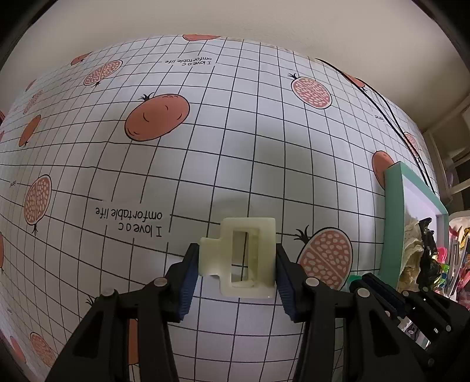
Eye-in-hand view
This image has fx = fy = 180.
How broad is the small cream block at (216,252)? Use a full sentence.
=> For the small cream block at (216,252), the width is 1.8 inches.
